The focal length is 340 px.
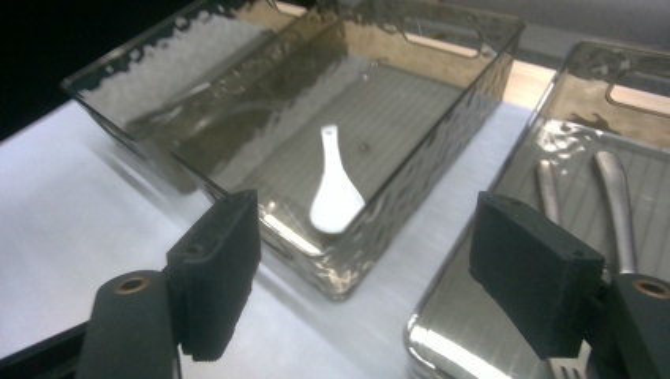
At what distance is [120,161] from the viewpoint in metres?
0.367

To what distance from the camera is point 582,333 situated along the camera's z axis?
0.216ft

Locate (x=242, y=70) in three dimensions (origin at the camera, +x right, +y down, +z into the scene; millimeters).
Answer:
(-83, -108, 309)

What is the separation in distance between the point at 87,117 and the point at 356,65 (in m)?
0.339

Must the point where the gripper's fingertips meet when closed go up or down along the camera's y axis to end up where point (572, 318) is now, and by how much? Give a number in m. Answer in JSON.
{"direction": "down", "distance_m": 0.018}

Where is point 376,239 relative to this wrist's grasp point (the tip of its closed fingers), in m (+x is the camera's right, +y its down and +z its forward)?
(0.020, 0.027, 0.119)

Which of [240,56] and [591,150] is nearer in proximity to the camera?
[591,150]

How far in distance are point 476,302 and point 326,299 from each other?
10.1 centimetres

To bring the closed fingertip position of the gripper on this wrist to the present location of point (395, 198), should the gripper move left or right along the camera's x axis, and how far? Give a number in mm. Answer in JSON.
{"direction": "right", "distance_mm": 31}

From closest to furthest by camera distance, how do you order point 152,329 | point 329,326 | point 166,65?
point 152,329
point 329,326
point 166,65

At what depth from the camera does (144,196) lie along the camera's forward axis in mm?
332

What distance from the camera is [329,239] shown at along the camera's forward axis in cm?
26.9

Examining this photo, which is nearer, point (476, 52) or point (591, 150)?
point (591, 150)

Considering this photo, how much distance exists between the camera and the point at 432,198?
0.279m

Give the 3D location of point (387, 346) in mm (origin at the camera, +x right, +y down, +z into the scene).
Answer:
(34, 100, 219)

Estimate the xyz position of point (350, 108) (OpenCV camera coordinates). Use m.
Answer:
(0.016, -0.085, 0.359)

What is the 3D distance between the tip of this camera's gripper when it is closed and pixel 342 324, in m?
0.146

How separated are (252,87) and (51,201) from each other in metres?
0.249

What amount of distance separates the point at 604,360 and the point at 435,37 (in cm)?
33.8

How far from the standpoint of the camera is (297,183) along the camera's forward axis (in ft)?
1.013

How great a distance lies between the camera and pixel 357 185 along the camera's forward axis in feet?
0.971

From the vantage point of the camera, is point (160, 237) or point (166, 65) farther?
point (166, 65)

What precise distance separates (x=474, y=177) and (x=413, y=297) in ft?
0.381

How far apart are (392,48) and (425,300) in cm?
30.6

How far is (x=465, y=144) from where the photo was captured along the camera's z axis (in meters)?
0.297

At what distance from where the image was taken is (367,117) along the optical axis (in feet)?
1.135

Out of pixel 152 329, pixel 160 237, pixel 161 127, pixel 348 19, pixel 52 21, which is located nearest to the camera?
pixel 152 329
